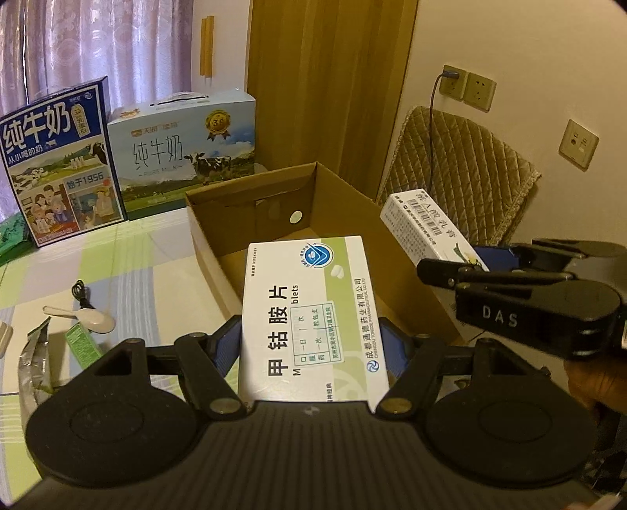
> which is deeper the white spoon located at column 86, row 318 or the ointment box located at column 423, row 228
The white spoon lies farther out.
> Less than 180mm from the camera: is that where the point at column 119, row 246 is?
no
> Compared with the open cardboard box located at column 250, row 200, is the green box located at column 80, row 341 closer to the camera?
yes
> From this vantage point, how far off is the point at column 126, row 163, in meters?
Its depth is about 0.420m.
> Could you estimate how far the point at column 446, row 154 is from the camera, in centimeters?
68.1cm.
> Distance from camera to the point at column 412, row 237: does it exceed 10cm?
yes
